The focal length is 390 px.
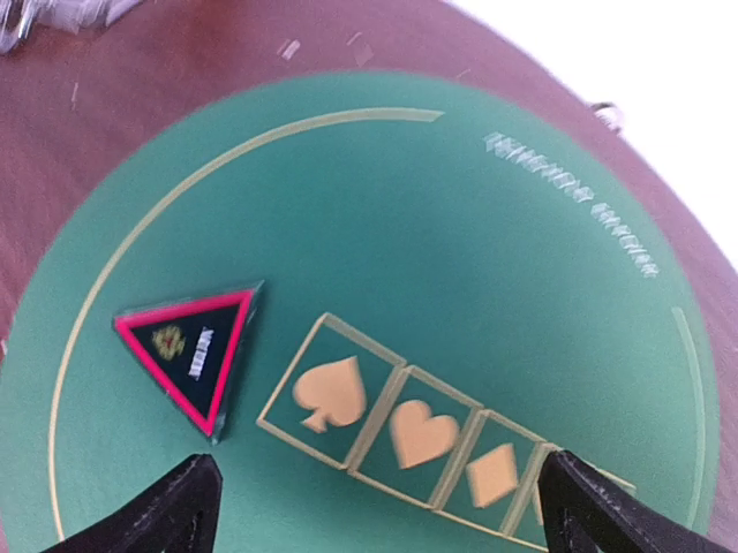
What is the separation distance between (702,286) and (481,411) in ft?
0.905

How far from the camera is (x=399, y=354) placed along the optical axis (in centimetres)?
17.6

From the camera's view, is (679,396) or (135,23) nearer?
(135,23)

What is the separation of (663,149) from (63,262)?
1.592 feet

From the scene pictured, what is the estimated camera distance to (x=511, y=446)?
176 mm

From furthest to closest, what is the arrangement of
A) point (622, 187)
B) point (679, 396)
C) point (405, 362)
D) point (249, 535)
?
point (622, 187) > point (679, 396) > point (405, 362) > point (249, 535)

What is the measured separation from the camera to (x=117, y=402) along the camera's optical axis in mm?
134

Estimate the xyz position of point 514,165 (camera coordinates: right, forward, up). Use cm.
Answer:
(9.1, 23.6, 7.0)

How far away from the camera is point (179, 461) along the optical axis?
13.5cm

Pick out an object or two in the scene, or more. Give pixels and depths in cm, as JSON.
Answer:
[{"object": "black triangle marker", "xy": [190, 354], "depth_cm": 14.2}]

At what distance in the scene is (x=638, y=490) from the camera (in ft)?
0.616

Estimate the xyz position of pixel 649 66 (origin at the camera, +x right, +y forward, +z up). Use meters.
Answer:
(0.250, 0.259, 0.188)

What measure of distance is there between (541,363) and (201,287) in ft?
0.574

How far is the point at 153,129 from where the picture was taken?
179 mm

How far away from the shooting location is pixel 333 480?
0.150m

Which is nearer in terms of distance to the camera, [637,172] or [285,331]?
[285,331]

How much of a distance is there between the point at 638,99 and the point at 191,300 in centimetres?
40.3

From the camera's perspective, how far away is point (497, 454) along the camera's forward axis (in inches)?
6.79
